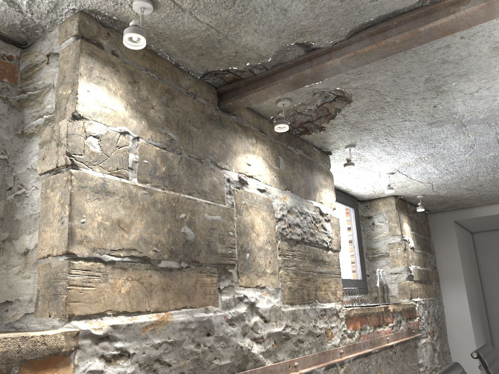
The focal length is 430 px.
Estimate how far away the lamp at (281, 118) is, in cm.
225.7
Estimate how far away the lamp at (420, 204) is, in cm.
451.0
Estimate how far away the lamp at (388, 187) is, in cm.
367.7
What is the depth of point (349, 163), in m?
2.94
